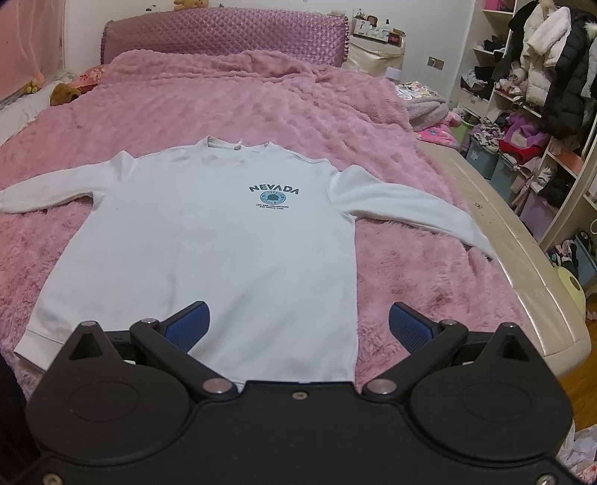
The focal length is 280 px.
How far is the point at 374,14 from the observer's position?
1.614 meters

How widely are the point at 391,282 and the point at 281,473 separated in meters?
0.382

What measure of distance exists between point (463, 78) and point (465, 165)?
158.2 centimetres

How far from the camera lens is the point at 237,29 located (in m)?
1.499

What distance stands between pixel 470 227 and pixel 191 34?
6.913 feet

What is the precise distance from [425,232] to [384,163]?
0.301 meters

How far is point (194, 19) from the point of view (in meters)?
1.428

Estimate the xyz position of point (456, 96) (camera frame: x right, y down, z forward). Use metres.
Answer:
(1.454, -1.386, 2.035)

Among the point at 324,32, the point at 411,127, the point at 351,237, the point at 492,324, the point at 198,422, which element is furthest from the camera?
the point at 324,32

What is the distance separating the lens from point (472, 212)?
2.460ft

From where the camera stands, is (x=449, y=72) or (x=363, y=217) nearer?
(x=363, y=217)

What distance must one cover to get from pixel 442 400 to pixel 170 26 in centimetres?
238.1

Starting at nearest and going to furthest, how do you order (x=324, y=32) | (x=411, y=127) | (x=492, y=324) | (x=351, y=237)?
(x=492, y=324) → (x=351, y=237) → (x=411, y=127) → (x=324, y=32)

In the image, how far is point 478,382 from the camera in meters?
0.052

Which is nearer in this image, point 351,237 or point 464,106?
point 351,237

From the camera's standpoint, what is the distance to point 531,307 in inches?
18.11

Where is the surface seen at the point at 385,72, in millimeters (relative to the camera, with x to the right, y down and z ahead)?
(637, -1297, 1741)

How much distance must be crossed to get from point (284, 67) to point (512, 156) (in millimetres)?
1631

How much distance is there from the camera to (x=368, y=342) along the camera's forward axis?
317 millimetres

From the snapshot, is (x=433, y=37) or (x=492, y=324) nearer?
(x=492, y=324)

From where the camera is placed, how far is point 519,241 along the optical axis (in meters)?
0.676

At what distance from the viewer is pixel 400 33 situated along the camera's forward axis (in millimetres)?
1690

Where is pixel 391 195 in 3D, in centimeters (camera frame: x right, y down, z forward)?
(20.0, -11.0, 58.4)
